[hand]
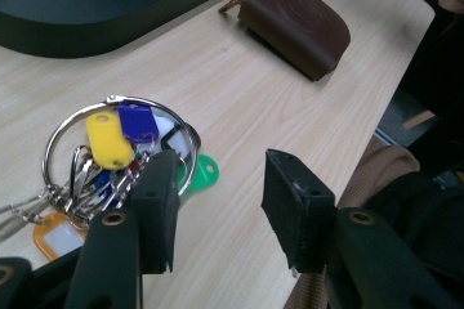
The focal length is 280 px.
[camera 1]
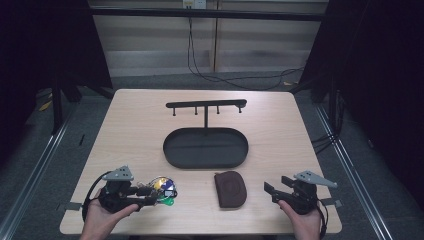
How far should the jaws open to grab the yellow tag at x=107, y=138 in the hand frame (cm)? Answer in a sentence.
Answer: A gripper closing on the yellow tag at x=107, y=138 in the hand frame needs an opening of about 1.9 cm.
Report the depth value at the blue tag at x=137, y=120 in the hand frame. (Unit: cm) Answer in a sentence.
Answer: The estimated depth of the blue tag at x=137, y=120 in the hand frame from the camera is 17.2 cm.
